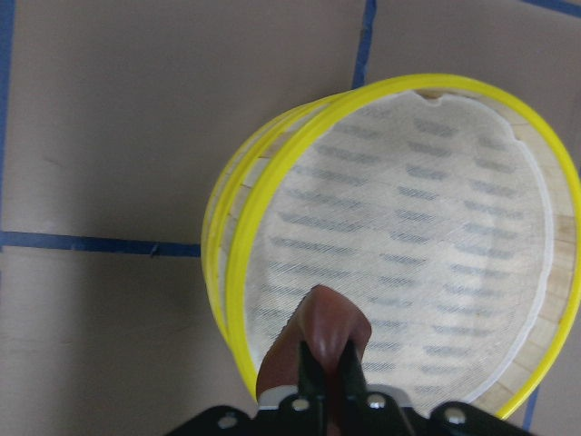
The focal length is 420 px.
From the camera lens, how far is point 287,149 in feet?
0.69

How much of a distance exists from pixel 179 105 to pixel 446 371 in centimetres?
26.0

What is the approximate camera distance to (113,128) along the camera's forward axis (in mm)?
285

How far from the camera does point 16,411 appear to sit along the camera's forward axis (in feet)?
0.97

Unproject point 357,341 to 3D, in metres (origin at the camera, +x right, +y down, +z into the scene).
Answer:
(0.024, 0.045, 0.156)

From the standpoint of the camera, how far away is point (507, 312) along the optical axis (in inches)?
11.34

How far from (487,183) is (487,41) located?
141mm

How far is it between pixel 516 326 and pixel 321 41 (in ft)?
0.80

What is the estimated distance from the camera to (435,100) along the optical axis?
0.876ft

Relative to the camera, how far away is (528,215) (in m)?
0.29

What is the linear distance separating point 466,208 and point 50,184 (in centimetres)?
28.0

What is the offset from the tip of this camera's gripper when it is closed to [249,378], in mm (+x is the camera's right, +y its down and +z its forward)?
(-36, 28, 68)

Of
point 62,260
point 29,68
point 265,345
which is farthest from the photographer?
point 62,260

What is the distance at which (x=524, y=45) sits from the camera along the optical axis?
0.36 metres

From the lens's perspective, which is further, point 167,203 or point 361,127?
point 167,203

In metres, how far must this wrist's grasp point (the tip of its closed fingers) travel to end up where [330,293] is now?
0.03

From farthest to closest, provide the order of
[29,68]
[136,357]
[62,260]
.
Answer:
[136,357]
[62,260]
[29,68]

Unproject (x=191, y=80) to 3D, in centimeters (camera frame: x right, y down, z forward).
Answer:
(-7.1, -9.7, 29.3)

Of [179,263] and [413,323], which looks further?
[179,263]

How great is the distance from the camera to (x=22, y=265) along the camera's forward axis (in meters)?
0.28

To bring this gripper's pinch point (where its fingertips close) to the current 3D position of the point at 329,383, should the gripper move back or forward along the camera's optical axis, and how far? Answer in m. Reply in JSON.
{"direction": "back", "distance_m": 0.022}

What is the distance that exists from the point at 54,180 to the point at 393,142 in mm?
225

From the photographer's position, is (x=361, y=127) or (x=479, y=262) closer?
(x=361, y=127)

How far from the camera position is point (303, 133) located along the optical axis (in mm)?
211

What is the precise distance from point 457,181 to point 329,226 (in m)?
0.10

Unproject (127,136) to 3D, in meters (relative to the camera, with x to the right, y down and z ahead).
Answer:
(-0.113, -0.057, 0.288)

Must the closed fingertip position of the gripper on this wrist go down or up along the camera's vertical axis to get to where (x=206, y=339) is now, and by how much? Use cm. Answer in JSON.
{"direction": "down", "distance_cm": 3.4}
